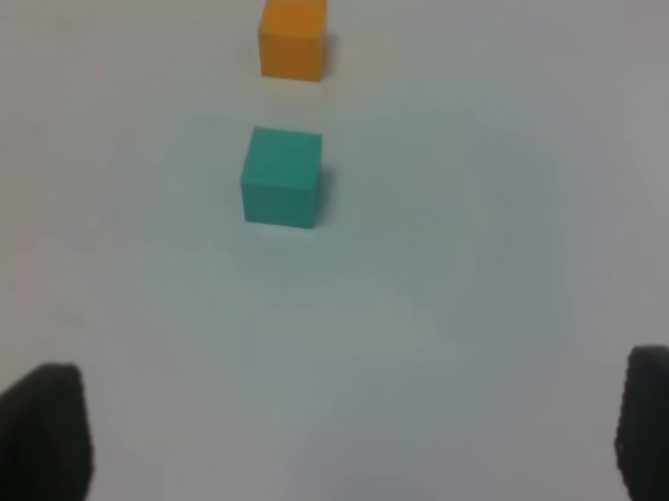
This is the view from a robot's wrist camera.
How far left or right should I steer the arm to line up with the green block near (281, 175) (metres)?
0.016 m left
How far must the fingertips go to be at the orange block near (293, 35) (metres)?
0.387 m
Looking down the gripper's axis, how far ahead of the tips is the green block near (281, 175) (metres)?
0.281 m
